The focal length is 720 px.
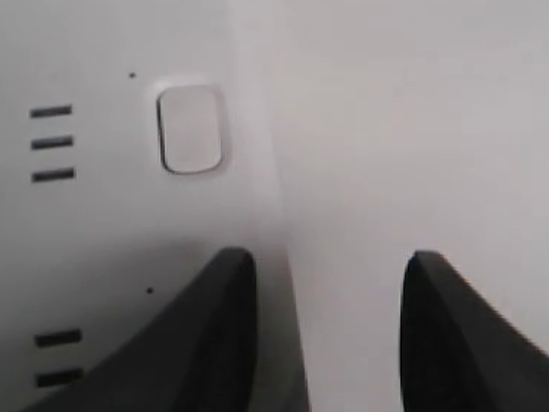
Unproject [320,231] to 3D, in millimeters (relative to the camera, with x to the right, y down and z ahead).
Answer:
(10, 5, 155)

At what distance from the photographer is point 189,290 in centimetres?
10.2

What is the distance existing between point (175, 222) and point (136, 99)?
0.024m

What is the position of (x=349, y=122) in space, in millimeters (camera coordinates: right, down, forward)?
(17, -19, 161)

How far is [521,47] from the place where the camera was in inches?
6.63

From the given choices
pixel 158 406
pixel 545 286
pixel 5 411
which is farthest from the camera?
pixel 545 286

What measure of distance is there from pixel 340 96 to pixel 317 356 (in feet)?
0.187

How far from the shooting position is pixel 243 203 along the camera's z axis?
0.128 meters

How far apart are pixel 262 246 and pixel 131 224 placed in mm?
22

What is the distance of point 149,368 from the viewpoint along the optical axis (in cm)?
8.2

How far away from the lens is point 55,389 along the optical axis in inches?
4.57

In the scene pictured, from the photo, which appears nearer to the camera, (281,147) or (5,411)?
(5,411)

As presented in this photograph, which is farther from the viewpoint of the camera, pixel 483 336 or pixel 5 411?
pixel 5 411

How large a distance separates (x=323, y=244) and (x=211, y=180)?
0.120ft

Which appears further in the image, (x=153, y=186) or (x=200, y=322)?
(x=153, y=186)

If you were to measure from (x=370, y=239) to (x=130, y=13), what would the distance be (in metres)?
0.067

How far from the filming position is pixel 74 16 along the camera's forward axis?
13.3cm

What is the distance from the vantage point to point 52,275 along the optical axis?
4.72 inches

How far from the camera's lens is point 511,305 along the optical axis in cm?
15.5

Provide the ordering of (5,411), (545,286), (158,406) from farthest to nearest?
(545,286), (5,411), (158,406)

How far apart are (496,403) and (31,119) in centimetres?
9.0

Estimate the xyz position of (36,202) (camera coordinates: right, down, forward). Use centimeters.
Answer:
(-3.9, -0.1, 12.3)

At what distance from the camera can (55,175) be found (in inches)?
4.96
